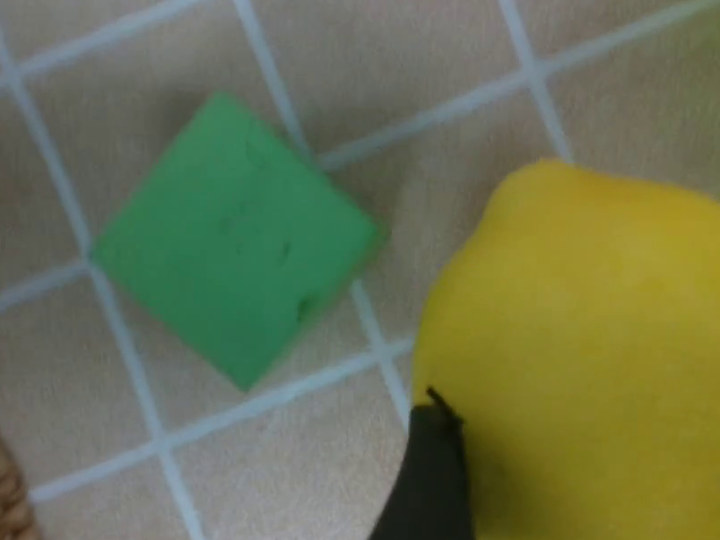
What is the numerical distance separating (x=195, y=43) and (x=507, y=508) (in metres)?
0.114

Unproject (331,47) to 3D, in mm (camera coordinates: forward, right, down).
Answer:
(166, -6, -46)

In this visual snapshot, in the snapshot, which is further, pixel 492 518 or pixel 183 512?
pixel 183 512

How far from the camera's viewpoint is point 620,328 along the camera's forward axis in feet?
0.324

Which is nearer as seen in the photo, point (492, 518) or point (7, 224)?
point (492, 518)

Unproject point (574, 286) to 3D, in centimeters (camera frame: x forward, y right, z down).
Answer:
(10.1, 2.7, 0.2)

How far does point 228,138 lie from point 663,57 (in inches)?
3.50

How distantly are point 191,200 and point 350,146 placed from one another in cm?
4.3

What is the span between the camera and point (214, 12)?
168 mm

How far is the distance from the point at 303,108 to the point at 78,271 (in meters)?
0.057

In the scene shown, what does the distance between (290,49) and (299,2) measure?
0.033 feet

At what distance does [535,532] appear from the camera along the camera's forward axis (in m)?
0.100

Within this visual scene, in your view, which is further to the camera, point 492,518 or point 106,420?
point 106,420

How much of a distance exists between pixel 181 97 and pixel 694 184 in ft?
0.343

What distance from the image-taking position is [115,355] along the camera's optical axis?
0.167m

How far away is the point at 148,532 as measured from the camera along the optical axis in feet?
0.544

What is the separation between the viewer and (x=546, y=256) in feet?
0.343

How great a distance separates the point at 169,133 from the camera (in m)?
0.167

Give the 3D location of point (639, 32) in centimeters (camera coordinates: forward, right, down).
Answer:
(16.1, 5.6, -4.7)

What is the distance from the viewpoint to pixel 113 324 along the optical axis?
0.549 feet

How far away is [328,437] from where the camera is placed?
0.163 metres
